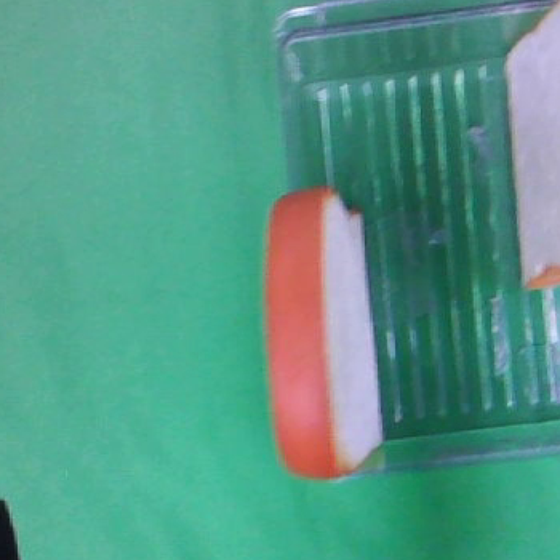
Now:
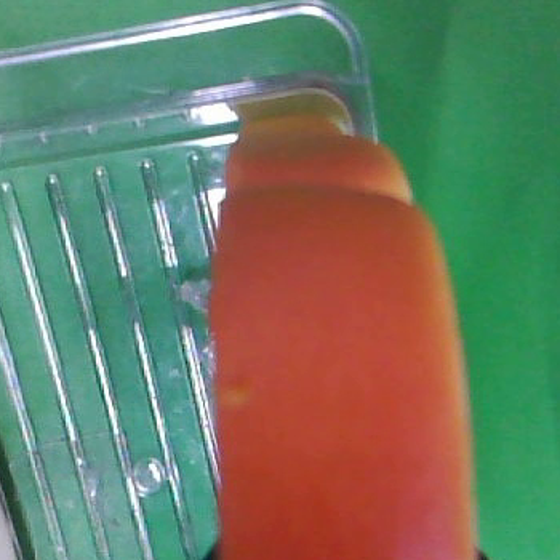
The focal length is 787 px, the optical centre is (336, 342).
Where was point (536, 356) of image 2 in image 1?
out of view
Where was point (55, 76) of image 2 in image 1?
[418, 27]
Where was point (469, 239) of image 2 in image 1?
out of view
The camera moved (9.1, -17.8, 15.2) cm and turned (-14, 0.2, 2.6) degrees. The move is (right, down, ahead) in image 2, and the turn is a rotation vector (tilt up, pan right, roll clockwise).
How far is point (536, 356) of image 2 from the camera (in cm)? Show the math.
Same point in image 1: out of view, so can't triangulate
Depth by eye: about 19.4 cm
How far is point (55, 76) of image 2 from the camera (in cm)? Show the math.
Same point in image 1: (418, 27)
Lens distortion: small
With the camera's turn undone = (418, 27) rotated by (14, -0.2, -2.6) degrees = (406, -230)
Shift in x = 406 - 55 = 351 px
Pixels from centre = 406 - 336 = 70 px
Depth = (focal length * move right - pixels from centre * move ahead) / shift = (787 * 9.1 - 70 * 15.2) / 351 = (7161.7 - 1064) / 351 = 6097.7 / 351 = 17.4 cm
